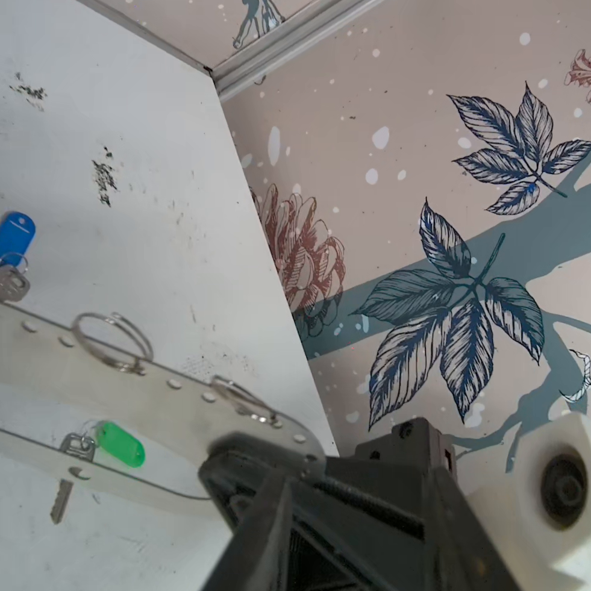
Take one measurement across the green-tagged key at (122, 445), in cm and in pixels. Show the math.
Real size ≈ 5.0 cm
Edges: (96, 427), (144, 461)
Size in the image = √((144 - 96)² + (461 - 427)²) = 59 px
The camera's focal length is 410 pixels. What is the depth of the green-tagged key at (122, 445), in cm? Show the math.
Distance from the camera = focal length · real size / size in the image = 410 · 5.0 / 59 = 34.7 cm
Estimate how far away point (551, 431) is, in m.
0.12
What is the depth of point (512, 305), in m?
0.61
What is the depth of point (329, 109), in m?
0.71
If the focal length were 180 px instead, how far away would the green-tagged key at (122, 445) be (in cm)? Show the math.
Distance from the camera = focal length · real size / size in the image = 180 · 5.0 / 59 = 15.3 cm
